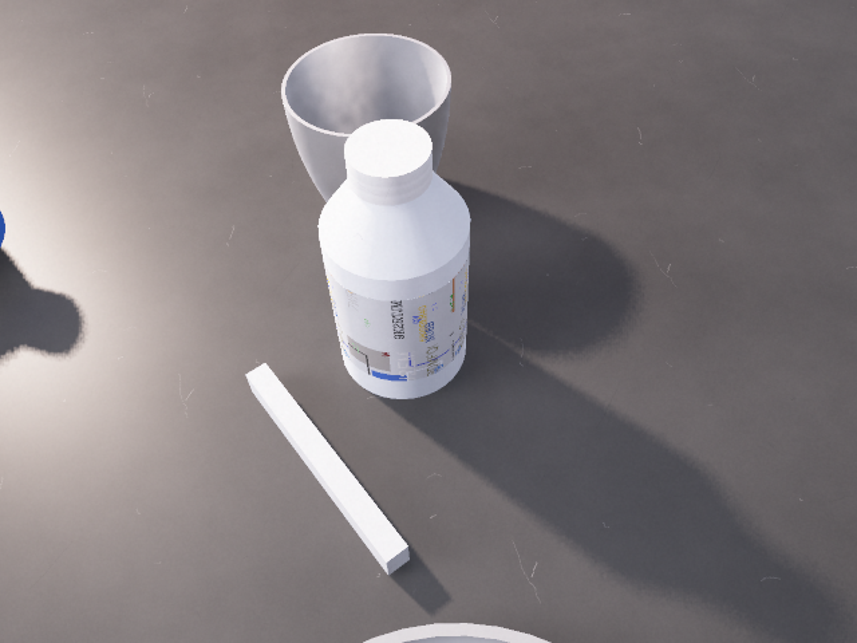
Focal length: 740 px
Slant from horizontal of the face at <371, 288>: 90 deg
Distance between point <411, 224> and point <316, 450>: 10 cm
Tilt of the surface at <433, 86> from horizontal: 85 deg
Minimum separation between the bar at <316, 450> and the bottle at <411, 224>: 3 cm
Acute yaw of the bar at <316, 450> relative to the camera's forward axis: 37 deg
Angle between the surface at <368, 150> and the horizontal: 0 deg
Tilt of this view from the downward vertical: 37 deg
